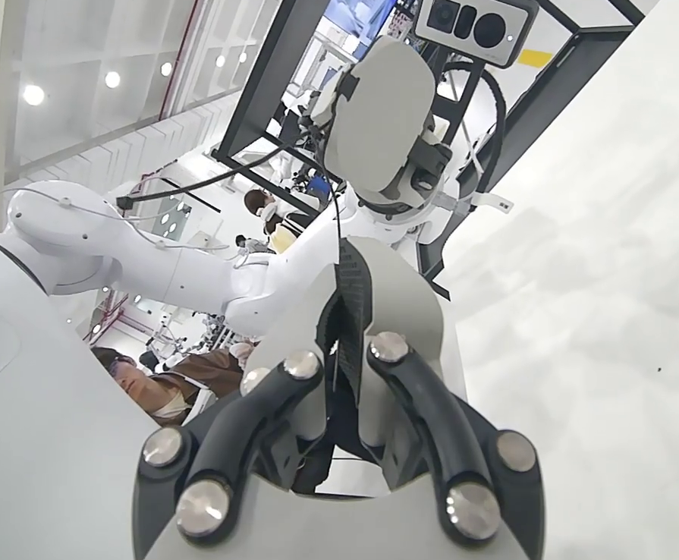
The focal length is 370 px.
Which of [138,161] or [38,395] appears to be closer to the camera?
[38,395]

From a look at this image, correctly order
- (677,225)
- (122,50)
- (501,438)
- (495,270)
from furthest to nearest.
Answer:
(122,50) → (495,270) → (677,225) → (501,438)

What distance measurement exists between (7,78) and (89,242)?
2.886m

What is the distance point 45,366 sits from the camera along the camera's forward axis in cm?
32.5

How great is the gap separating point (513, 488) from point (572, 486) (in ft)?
0.758

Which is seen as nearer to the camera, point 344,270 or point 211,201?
point 344,270

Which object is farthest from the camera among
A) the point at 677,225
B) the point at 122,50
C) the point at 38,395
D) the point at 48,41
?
the point at 122,50

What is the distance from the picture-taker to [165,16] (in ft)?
11.535

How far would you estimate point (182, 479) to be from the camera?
0.069 meters

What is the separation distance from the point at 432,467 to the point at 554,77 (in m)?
1.169

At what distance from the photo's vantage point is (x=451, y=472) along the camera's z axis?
0.064 metres

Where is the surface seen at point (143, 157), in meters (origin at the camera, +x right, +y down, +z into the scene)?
(-2.263, -1.387, 4.078)

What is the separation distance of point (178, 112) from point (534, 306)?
5.238 meters

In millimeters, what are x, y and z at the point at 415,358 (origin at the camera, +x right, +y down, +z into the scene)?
(16, 17, 81)

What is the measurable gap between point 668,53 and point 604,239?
206mm

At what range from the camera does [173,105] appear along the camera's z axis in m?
4.373

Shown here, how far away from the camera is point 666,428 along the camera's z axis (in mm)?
201

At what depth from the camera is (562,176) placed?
378 mm

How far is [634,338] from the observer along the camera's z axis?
0.786ft

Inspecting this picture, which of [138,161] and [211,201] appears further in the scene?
[211,201]

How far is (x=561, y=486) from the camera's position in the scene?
0.808ft

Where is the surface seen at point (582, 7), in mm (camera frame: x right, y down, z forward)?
(1230, -1363, 1574)

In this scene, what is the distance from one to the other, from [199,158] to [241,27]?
5.895ft
